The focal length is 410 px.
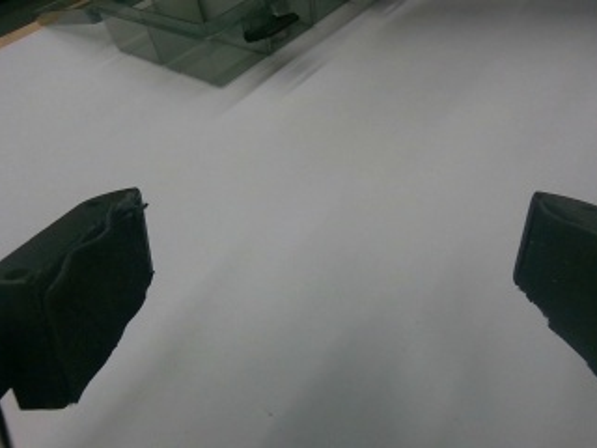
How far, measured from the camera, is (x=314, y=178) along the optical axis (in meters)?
0.196

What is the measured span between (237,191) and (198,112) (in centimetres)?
8.0

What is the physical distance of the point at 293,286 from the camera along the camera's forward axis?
0.514 feet

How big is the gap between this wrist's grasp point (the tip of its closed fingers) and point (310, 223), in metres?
0.066

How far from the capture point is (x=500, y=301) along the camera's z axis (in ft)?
0.458

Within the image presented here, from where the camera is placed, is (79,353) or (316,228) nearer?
(79,353)

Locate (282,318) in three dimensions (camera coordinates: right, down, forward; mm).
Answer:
(-6, 34, 148)

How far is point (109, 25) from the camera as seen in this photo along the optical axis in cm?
30.4

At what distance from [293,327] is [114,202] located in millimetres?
81

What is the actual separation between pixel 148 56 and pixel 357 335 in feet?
0.869

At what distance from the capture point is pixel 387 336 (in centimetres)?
13.7

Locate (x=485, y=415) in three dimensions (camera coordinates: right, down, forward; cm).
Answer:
(5.5, 5.6, 11.7)

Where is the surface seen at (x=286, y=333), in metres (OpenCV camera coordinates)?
(-0.004, 0.039, 0.144)

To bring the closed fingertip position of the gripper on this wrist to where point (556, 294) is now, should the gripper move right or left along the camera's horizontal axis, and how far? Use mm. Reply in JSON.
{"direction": "right", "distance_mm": 41}

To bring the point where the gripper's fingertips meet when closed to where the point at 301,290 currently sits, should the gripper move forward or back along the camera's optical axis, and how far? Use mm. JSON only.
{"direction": "forward", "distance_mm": 43}

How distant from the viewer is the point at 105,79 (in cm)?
29.8

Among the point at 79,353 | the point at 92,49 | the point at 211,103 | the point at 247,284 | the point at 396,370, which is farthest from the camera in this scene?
the point at 92,49

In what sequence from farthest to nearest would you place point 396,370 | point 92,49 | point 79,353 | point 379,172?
point 92,49
point 379,172
point 396,370
point 79,353

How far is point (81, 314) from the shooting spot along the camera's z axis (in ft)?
0.232

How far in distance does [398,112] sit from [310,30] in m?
0.125

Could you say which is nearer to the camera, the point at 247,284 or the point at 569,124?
the point at 247,284

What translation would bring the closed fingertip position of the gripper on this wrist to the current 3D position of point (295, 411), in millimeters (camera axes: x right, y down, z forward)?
(-12, 56, 14)

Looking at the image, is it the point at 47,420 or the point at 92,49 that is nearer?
the point at 47,420

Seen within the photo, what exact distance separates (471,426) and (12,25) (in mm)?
1848

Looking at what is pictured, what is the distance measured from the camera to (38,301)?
0.204ft

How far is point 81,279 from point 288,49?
0.257m

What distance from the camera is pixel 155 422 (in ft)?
0.426
